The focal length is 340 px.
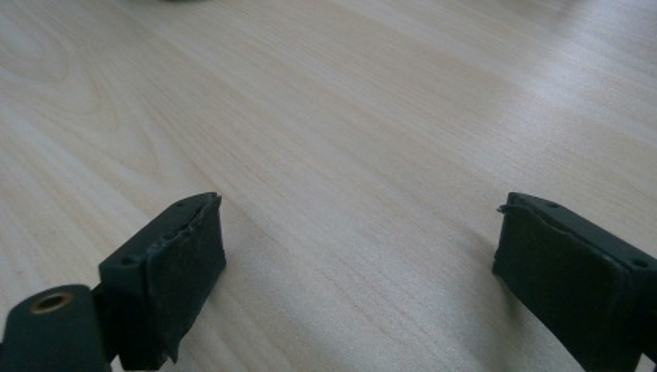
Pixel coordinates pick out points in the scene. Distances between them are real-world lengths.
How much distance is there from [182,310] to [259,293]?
3.2 cm

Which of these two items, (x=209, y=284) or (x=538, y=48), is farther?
(x=538, y=48)

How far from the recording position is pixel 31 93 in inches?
5.64

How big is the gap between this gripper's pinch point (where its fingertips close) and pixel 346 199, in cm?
0.5

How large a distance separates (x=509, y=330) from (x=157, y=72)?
167 millimetres

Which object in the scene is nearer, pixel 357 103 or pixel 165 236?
pixel 165 236

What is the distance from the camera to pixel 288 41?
0.164 meters

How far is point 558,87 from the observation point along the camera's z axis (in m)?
0.146

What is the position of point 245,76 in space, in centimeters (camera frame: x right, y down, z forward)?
(-3.7, -4.8, 14.9)

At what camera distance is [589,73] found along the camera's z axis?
15.2 cm

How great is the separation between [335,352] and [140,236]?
2.27 inches

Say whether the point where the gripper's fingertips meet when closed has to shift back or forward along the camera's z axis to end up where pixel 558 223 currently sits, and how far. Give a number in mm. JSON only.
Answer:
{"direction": "back", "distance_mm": 47}

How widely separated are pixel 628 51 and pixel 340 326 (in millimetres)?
187

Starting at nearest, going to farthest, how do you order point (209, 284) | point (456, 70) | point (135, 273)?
point (135, 273) < point (209, 284) < point (456, 70)

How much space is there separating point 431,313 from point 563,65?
135 millimetres

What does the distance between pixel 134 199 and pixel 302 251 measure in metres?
0.062

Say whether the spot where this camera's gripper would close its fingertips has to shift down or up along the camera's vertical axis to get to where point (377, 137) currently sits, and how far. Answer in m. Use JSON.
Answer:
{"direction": "up", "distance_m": 0.025}

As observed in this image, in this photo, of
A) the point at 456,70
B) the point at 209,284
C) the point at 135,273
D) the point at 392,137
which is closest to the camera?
the point at 135,273

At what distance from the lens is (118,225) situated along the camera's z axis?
110 millimetres

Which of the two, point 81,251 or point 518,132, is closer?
point 81,251

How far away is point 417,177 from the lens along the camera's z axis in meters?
0.121

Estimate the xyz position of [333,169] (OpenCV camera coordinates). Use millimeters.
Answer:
(2, -6, 122)

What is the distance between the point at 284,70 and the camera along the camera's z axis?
15.1cm

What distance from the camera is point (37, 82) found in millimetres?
147

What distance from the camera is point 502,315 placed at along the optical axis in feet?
0.313

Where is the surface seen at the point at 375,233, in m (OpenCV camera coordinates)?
(0.015, 0.015, 0.109)

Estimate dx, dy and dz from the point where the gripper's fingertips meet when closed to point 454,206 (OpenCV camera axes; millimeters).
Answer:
(34, 1, 2)
